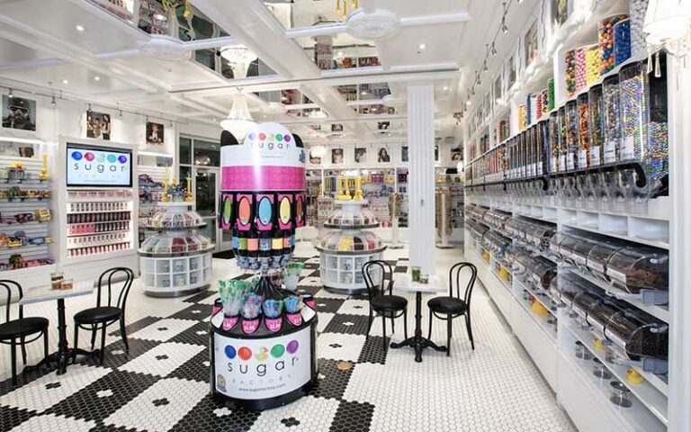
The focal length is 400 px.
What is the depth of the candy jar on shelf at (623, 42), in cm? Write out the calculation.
Opposite edges: (622, 20), (623, 62)
Actual span ≈ 23.6 cm
Span in pixels = √((623 − 622)² + (62 − 20)²) = 42 px
Distance from the camera = focal length × actual span ÷ span in pixels = 400 × 23.6 ÷ 42 = 224.8 cm
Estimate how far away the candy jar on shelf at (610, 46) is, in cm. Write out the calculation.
Opposite edges: (619, 14), (602, 74)
Actual span ≈ 37.6 cm
Span in pixels = √((619 − 602)² + (74 − 14)²) = 62 px
Distance from the camera = focal length × actual span ÷ span in pixels = 400 × 37.6 ÷ 62 = 242.6 cm
